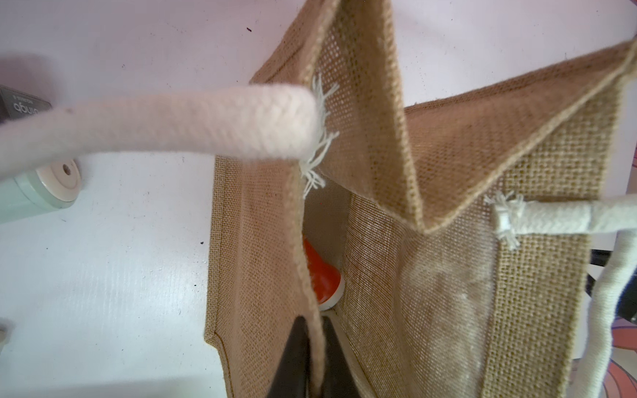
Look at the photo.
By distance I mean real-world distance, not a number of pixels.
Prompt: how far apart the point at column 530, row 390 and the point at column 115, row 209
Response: 12.5 in

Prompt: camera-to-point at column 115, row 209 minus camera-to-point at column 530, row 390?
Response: 4.4 in

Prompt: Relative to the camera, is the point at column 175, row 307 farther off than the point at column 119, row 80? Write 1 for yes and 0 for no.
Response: 1

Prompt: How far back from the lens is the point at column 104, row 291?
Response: 9.1 in

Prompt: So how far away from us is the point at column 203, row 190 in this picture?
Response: 9.9 in

